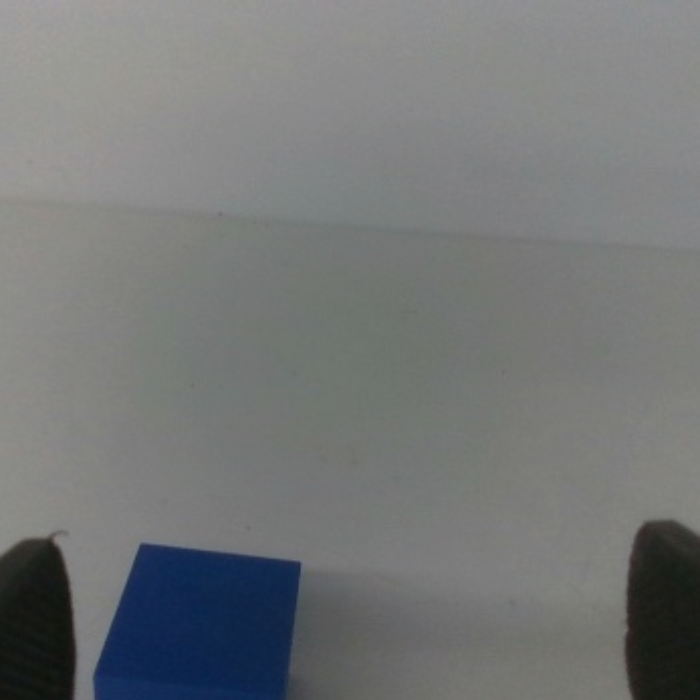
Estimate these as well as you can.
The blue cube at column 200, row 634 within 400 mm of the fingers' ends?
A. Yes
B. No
A
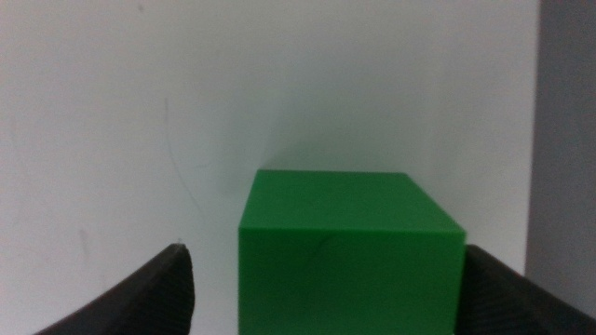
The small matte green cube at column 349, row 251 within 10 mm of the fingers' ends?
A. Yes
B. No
B
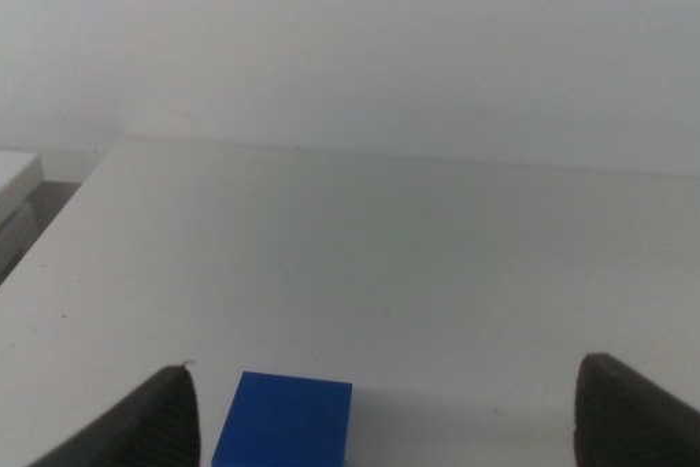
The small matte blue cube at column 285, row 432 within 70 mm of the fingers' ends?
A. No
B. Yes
A
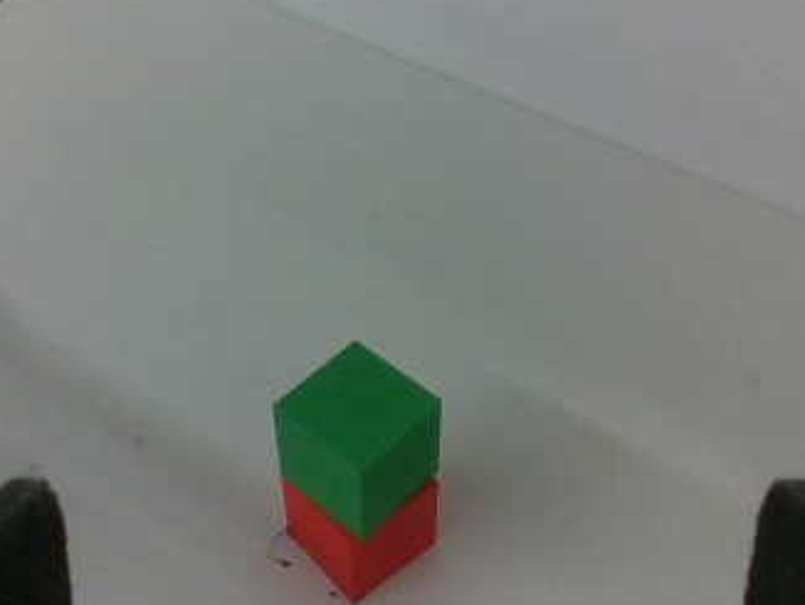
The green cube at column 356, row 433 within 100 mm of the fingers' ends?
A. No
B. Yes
A
